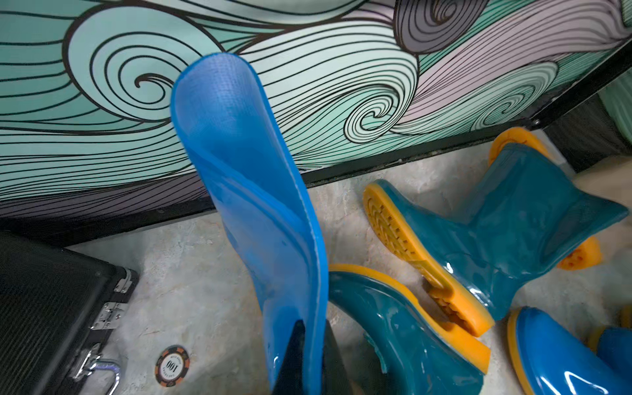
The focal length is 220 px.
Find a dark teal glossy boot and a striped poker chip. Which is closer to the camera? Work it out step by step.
Dark teal glossy boot: pixel (506, 232), depth ≈ 31.5 cm
Striped poker chip: pixel (171, 366), depth ≈ 28.4 cm
Depths: 28.4 < 31.5
Closer to the camera: striped poker chip
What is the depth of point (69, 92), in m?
0.198
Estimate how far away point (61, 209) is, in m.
0.312
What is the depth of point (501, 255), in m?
0.307
